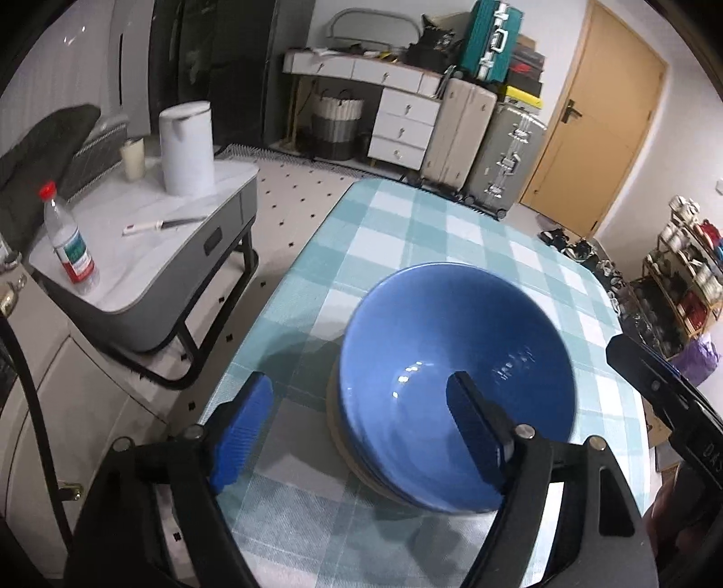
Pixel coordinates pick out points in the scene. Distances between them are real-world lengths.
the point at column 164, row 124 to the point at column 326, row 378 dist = 65.0cm.
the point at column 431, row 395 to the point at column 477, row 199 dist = 171.7cm.
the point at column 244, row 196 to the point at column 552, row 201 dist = 235.9cm.
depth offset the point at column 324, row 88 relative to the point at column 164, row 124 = 121.3cm.
